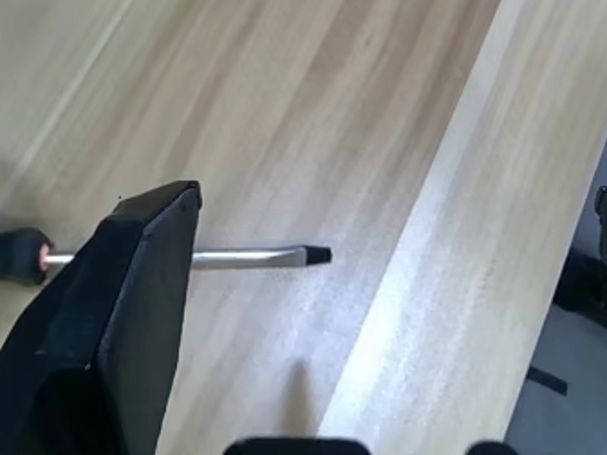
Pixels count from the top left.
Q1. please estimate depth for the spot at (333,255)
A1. 239 millimeters

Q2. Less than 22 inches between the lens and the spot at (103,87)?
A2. yes

